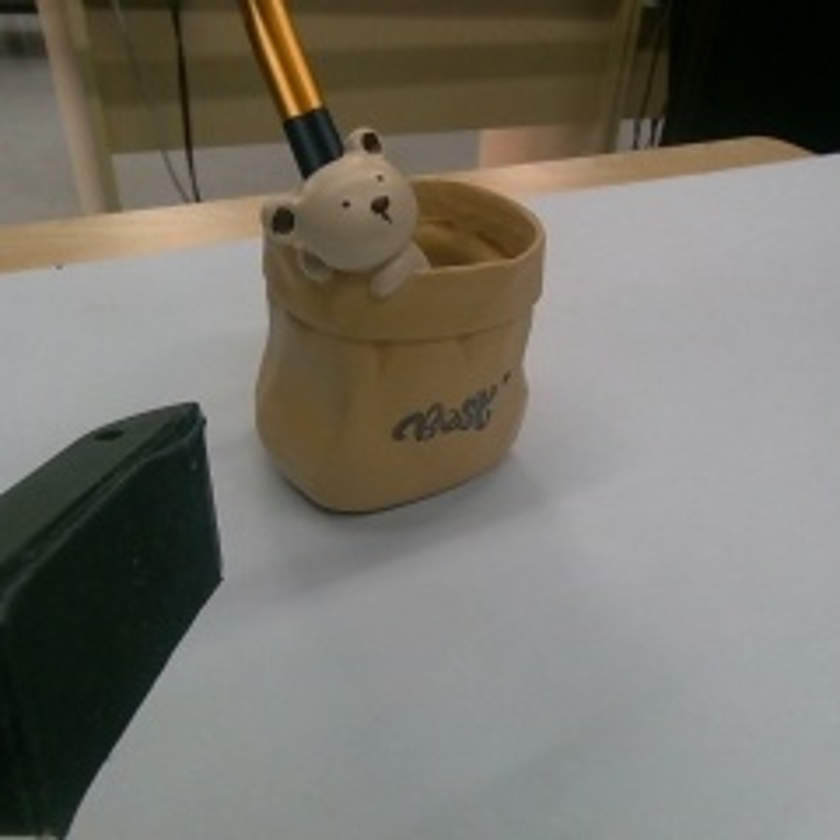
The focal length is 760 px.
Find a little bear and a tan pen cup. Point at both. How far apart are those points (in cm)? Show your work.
Little bear: at (348, 215), depth ≈ 16.6 cm
Tan pen cup: at (393, 358), depth ≈ 19.4 cm
Difference across the image ≈ 3.0 cm
Depth difference = 19.4 − 16.6 = 2.8 cm
Total distance = √(difference across the image² + depth difference²) = √(3.0² + 2.8²) = 4.1 cm
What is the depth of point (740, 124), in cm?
141.8
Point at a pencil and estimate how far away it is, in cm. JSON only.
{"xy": [285, 71], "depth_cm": 21.5}
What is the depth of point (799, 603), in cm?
21.7
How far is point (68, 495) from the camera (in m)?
0.07
